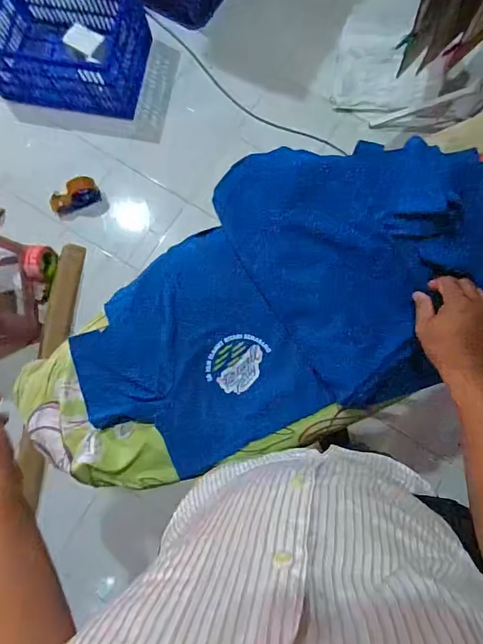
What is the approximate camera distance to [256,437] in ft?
2.10

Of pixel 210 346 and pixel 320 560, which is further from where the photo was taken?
pixel 210 346

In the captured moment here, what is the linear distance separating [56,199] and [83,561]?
1.08m

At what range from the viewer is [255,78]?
1489 millimetres

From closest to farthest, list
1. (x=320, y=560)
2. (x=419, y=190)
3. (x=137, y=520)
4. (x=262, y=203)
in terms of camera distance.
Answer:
(x=320, y=560), (x=419, y=190), (x=262, y=203), (x=137, y=520)

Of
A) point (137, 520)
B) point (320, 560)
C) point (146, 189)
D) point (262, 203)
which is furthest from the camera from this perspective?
point (146, 189)

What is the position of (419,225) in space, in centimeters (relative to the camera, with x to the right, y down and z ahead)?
(25.1, -13.6, 58.9)

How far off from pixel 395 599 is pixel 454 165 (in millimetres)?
568

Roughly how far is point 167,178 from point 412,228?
1.03m

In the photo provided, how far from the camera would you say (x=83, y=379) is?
2.097 ft

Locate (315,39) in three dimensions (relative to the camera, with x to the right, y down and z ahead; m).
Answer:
(0.250, -0.943, 1.423)

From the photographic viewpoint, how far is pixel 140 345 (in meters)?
0.66

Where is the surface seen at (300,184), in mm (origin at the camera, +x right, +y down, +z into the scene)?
(89, -208, 645)

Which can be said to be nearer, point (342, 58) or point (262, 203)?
point (262, 203)

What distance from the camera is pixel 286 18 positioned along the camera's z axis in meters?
1.44

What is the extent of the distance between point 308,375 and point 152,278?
27.9cm

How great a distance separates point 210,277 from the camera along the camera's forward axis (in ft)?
2.17

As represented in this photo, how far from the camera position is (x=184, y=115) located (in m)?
1.43

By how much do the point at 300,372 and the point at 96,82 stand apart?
126.8 centimetres

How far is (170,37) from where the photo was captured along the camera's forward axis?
1.48 m

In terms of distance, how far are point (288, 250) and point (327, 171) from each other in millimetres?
131

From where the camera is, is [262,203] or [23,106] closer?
[262,203]

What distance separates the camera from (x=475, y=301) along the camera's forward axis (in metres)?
0.51
